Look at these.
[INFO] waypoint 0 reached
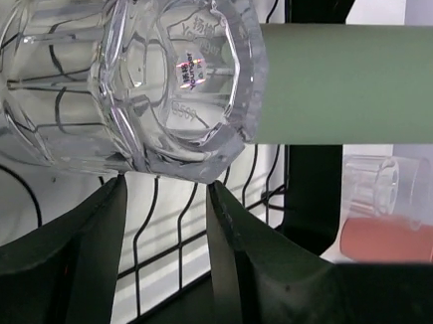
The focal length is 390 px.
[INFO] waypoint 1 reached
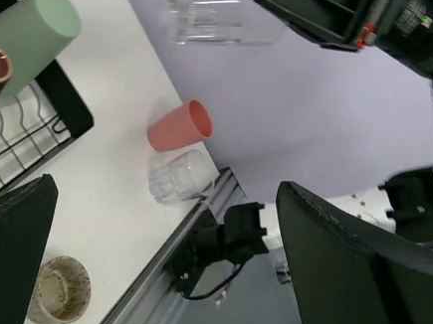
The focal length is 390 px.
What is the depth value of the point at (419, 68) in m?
0.373 meters.
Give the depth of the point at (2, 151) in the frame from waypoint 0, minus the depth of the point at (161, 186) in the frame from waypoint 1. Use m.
-0.515 meters.
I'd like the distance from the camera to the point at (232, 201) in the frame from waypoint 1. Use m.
0.937 meters.
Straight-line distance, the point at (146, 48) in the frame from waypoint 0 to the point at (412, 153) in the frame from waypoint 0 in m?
0.693 meters.
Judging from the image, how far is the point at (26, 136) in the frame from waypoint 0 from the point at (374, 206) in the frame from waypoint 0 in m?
0.431 meters.
